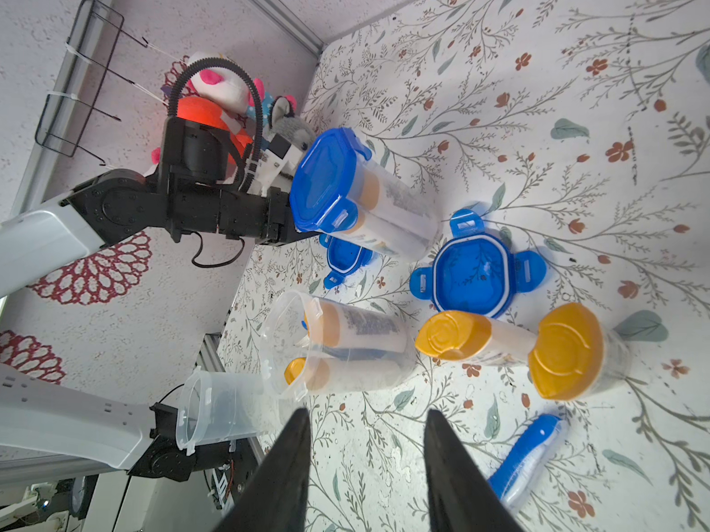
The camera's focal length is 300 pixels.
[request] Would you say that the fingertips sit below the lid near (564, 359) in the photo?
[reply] yes
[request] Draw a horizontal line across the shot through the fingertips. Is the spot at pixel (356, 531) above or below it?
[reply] below
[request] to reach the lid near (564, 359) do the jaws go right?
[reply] yes
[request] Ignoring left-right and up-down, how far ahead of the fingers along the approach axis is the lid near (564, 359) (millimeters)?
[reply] 35 millimeters
